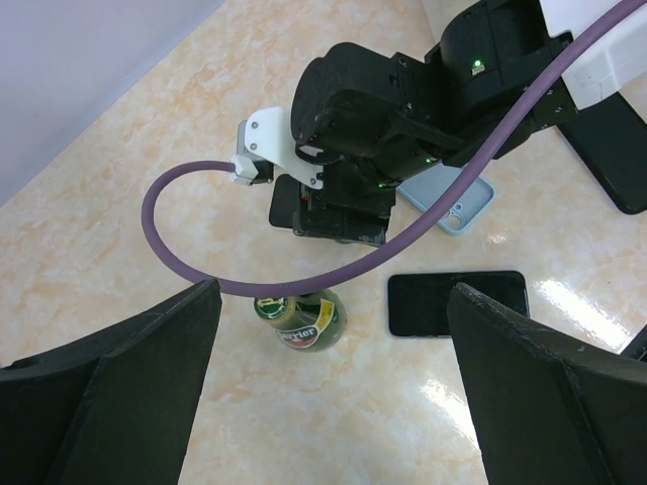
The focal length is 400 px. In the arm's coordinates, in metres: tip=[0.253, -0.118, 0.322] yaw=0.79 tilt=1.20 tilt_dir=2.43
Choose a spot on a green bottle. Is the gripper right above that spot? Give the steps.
Green bottle: pixel (308, 322)
Going straight down, the gripper lands at: (385, 347)
Error right in the image ≈ -0.053 m
Error up in the image ≈ 0.011 m
Image right, in the arm's axes = (cos(yaw), sin(yaw)) = (cos(0.79), sin(0.79)) = (0.704, 0.710)
Image up, in the arm's axes = (-sin(yaw), cos(yaw)) = (-0.710, 0.704)
Move = error right × image right + error up × image up = -0.053 × (0.704, 0.710) + 0.011 × (-0.710, 0.704) = (-0.045, -0.030) m
New position = tip + move = (0.253, -0.118) + (-0.045, -0.030) = (0.208, -0.148) m
Distance to move = √((-0.045)² + (-0.030)²) = 0.054 m
Lined up (within 0.02 m)? 0.054 ≥ 0.02, so no
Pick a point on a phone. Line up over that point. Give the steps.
Phone: pixel (419, 297)
Going straight down, the gripper lands at: (385, 347)
Error right in the image ≈ 0.039 m
Error up in the image ≈ 0.051 m
Image right, in the arm's axes = (cos(yaw), sin(yaw)) = (cos(0.79), sin(0.79)) = (0.704, 0.710)
Image up, in the arm's axes = (-sin(yaw), cos(yaw)) = (-0.710, 0.704)
Move = error right × image right + error up × image up = 0.039 × (0.704, 0.710) + 0.051 × (-0.710, 0.704) = (-0.009, 0.064) m
New position = tip + move = (0.253, -0.118) + (-0.009, 0.064) = (0.244, -0.054) m
Distance to move = √((-0.009)² + 0.064²) = 0.065 m
Lined up already (within 0.02 m)? 0.065 ≥ 0.02, so no
